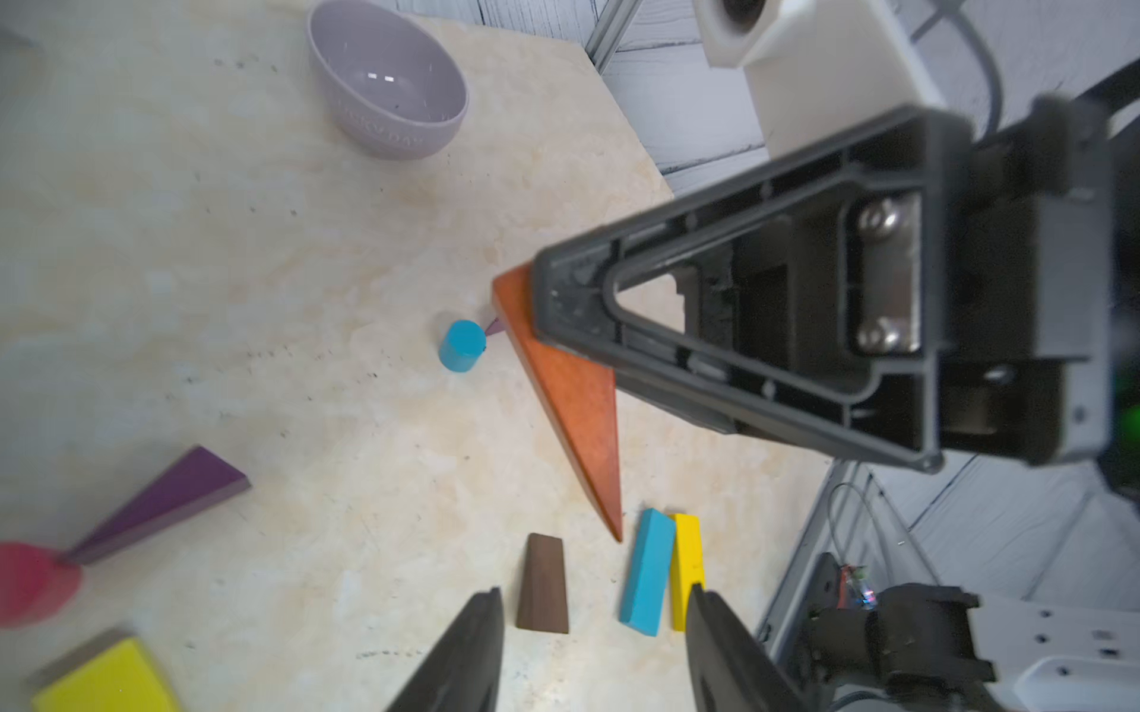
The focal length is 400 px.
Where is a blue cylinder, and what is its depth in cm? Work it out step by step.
Position in the image: (462, 345)
Edge pixels: (448, 369), (476, 323)
Size in pixels = sqrt((476 - 448)^2 + (369 - 323)^2) = 54 px
True size: about 3.8 cm
Distance from the camera = focal length * true size / size in pixels = 400 * 3.8 / 54 = 28.1 cm
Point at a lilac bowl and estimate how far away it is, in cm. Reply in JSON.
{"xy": [389, 80], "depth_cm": 34.0}
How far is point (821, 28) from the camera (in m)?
0.10
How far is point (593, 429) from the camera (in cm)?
9.4
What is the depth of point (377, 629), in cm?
22.9
